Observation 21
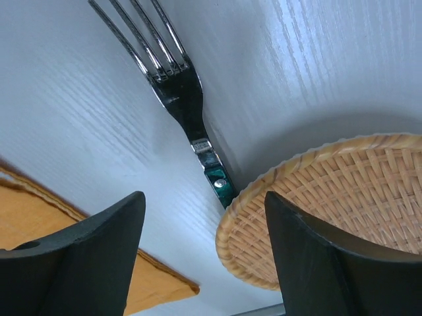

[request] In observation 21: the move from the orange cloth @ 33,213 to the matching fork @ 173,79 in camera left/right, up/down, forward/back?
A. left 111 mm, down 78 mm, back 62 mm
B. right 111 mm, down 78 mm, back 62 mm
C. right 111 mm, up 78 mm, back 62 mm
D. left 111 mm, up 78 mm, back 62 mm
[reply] C
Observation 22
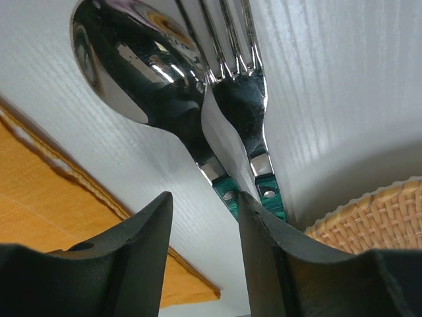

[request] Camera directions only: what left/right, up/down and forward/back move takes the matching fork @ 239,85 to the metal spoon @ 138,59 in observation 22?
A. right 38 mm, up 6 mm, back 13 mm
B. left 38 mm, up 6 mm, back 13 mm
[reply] B
